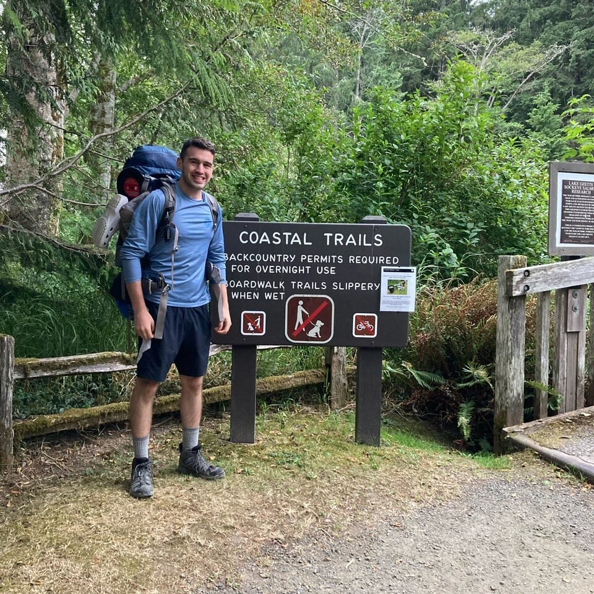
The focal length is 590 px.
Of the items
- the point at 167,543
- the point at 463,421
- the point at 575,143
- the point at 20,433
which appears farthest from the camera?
the point at 575,143

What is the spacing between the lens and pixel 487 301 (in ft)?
18.9

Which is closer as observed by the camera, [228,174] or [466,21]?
[228,174]

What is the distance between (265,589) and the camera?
2.69 metres

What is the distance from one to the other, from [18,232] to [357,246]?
8.44ft

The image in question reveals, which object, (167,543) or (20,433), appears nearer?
(167,543)

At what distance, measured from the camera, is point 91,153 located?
19.0ft

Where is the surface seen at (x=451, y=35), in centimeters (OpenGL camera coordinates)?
(868, 1471, -3334)

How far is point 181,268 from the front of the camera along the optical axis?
11.5 ft

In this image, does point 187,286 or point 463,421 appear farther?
point 463,421

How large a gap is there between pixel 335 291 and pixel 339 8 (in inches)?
344

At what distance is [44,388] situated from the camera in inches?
185

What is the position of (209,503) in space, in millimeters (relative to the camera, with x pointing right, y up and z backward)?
(-506, -1197, -3428)

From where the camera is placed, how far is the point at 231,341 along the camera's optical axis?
4340 mm

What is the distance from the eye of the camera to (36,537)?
9.89 ft

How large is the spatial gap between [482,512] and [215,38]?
3987 mm

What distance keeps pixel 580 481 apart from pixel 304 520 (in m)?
1.97

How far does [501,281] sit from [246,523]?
109 inches

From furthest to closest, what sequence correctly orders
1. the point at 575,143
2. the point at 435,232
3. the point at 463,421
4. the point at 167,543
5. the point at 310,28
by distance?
the point at 575,143 → the point at 310,28 → the point at 435,232 → the point at 463,421 → the point at 167,543

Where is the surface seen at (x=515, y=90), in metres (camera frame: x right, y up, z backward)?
(11.42, 10.77, -30.94)

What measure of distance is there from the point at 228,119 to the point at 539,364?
14.2 feet

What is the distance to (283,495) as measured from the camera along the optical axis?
3.60 m

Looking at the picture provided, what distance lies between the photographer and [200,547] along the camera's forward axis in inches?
117
